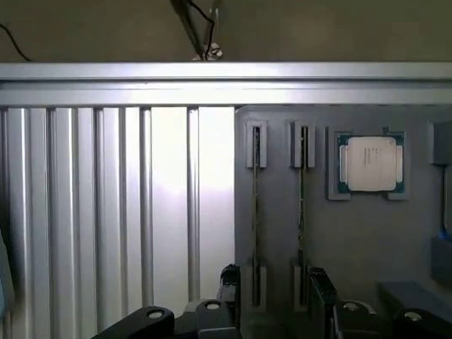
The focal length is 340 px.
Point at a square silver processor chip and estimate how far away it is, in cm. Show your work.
Pixel: (371, 159)
Edge pixels: (340, 163), (402, 163)
Apparent span = 402 − 340 = 62 px
Physical span ≈ 4.8 cm
Depth = focal length × physical span ÷ apparent span = 340 × 4.8 ÷ 62 = 26.3 cm
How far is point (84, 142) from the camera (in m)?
0.278
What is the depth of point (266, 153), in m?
0.270
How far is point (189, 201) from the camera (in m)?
0.281
